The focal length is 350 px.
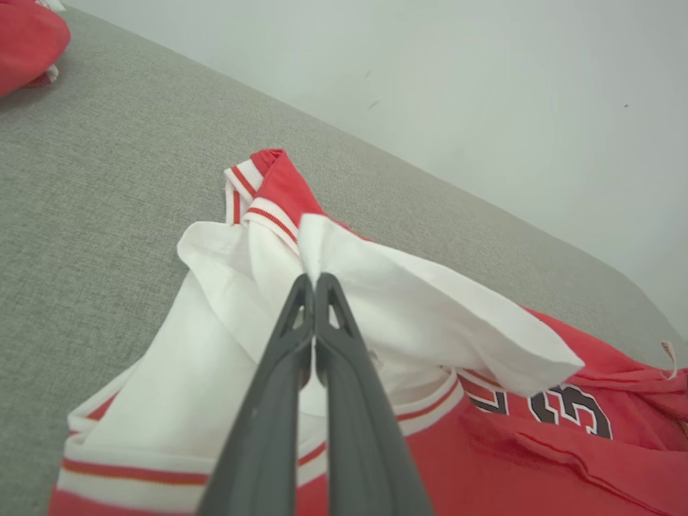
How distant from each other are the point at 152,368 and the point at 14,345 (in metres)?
0.048

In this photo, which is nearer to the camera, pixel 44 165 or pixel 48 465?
pixel 48 465

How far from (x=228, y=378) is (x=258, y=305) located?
3.1 cm

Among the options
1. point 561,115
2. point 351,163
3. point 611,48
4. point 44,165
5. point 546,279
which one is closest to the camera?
point 44,165

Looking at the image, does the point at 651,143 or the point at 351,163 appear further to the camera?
the point at 651,143

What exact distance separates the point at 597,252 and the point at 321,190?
31.32 inches

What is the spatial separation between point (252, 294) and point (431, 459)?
4.19 inches

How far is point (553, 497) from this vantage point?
0.594 feet

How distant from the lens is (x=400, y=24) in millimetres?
485

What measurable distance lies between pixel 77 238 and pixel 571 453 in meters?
0.266

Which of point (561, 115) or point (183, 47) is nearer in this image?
point (183, 47)

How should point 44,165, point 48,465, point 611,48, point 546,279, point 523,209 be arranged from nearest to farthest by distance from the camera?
point 48,465 → point 44,165 → point 546,279 → point 611,48 → point 523,209

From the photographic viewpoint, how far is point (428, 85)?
547mm

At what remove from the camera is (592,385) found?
0.263 metres

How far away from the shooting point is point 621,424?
0.255m

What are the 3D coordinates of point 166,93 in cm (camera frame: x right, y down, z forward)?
(-13.4, -12.5, 24.8)

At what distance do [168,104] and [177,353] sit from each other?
0.198 m

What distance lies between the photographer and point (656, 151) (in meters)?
0.655

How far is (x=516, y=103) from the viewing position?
57.7 centimetres

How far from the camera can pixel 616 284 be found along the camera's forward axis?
18.40 inches

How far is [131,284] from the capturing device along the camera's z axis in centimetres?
14.0

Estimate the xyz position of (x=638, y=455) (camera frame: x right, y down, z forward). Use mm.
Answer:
(182, 122, 228)

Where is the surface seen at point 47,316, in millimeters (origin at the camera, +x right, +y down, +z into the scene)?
(-109, 22, 117)
